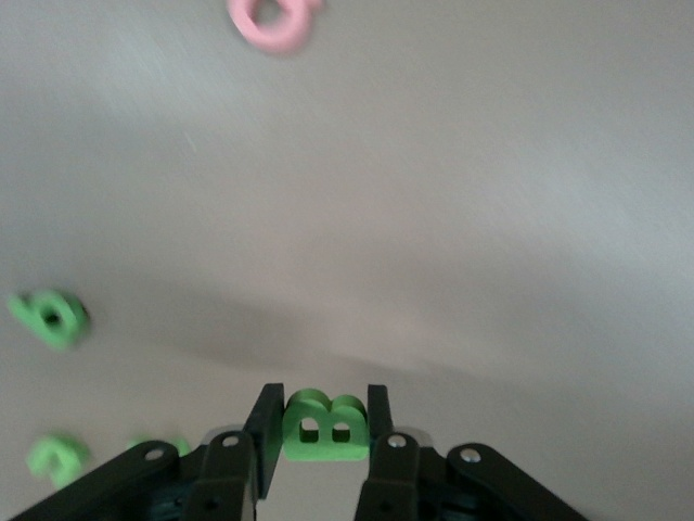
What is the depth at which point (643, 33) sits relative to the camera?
0.189 metres

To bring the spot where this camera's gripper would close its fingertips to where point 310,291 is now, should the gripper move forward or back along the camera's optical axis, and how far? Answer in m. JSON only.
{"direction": "forward", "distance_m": 0.052}

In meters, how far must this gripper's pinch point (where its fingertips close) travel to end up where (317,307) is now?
0.067

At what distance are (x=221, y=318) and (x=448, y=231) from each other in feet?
0.409

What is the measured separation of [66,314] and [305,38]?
0.587 feet

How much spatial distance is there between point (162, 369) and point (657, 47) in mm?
290

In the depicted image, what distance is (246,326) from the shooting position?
22.0 centimetres

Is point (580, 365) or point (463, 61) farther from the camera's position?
point (580, 365)

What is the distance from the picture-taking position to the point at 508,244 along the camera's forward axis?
0.689ft

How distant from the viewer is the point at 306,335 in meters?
0.221

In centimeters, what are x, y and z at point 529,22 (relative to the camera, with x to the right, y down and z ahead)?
(8.1, -11.0, 18.9)

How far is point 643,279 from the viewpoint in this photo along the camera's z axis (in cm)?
21.3

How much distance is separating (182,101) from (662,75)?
22.4 cm

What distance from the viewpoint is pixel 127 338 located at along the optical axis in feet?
0.729

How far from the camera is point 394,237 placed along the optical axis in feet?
0.688

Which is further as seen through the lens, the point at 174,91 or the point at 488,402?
the point at 488,402

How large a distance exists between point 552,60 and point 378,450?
185mm

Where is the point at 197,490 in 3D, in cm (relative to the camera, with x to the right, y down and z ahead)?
(-3.3, 4.9, 9.0)

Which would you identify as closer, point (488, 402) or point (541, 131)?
point (541, 131)

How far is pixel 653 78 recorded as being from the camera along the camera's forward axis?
0.634 ft

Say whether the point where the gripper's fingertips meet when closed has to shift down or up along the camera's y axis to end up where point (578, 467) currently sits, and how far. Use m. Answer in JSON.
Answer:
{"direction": "down", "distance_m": 0.052}

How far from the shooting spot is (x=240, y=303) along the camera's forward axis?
0.714 feet

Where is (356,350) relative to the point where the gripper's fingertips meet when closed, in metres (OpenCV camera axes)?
(0.013, -0.017, 0.058)

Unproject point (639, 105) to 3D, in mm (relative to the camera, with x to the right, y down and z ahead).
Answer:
(136, -75, 196)

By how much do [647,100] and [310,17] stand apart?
0.161 metres
